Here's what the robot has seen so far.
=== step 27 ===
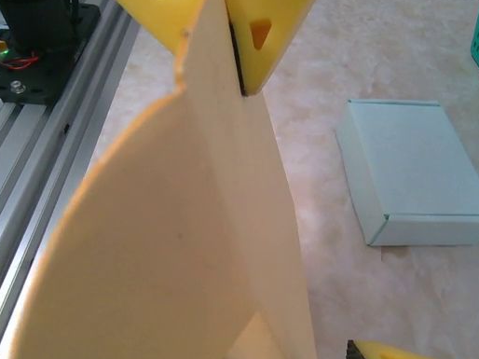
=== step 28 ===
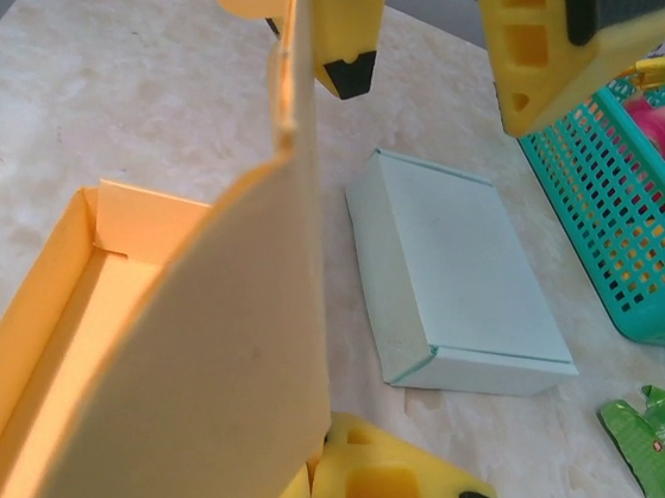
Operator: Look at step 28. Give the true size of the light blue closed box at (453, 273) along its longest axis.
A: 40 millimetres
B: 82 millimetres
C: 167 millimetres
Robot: C
